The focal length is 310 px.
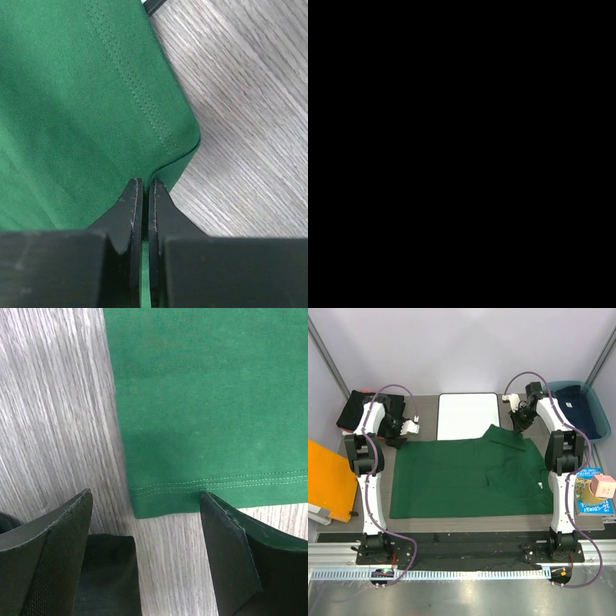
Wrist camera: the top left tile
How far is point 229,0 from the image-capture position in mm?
142

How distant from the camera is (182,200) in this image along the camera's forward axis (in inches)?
7.37

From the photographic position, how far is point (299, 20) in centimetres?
14.2

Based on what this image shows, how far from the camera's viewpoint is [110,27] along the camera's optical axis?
0.146 metres

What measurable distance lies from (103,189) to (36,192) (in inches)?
1.50

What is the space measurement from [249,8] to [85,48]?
81 millimetres

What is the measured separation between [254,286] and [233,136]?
5.59 inches

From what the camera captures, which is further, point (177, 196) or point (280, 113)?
point (177, 196)

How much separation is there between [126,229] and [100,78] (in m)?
0.094

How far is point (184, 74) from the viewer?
0.158 metres

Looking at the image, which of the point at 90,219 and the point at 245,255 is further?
the point at 90,219

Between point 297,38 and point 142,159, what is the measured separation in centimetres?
9.7

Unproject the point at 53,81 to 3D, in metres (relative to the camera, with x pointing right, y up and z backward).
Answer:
(-0.052, 0.037, -0.158)

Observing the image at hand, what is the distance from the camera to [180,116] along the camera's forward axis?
16.1 cm

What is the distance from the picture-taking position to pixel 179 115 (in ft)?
0.527

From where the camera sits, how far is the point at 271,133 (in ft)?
0.541

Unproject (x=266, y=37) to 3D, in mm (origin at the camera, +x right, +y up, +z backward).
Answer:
(54, 56, -147)

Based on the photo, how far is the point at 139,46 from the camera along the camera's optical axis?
149 millimetres

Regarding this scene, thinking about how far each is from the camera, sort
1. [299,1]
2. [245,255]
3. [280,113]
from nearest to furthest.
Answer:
[245,255]
[299,1]
[280,113]

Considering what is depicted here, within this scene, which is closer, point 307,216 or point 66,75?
point 66,75

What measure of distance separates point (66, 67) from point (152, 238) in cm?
10.8

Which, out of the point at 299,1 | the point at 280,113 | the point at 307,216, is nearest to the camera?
the point at 299,1

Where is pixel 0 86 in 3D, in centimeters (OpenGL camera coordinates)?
(-7.9, 3.5, -15.8)
